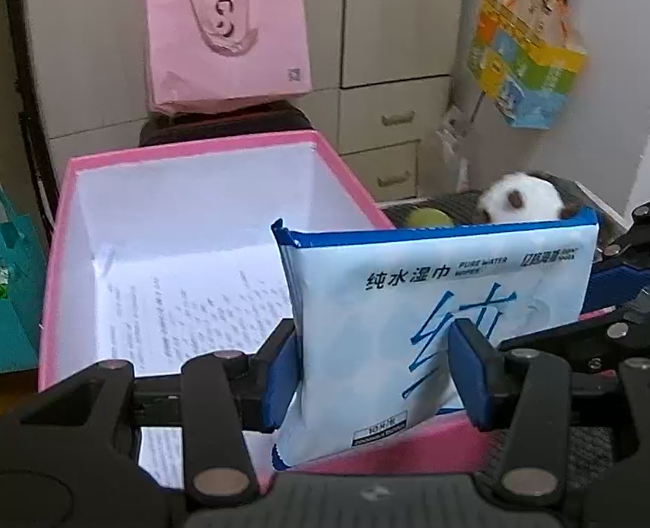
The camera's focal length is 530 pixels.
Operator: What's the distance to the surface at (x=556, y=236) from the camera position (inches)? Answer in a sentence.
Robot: In this image, the depth of the surface at (x=556, y=236) is roughly 6.4in.
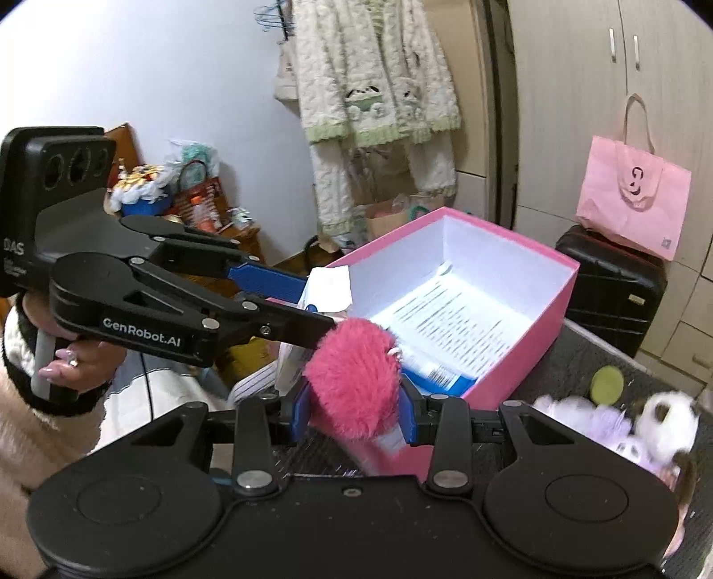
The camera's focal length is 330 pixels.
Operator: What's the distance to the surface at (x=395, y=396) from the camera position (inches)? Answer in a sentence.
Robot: In this image, the depth of the surface at (x=395, y=396) is roughly 5.1in.
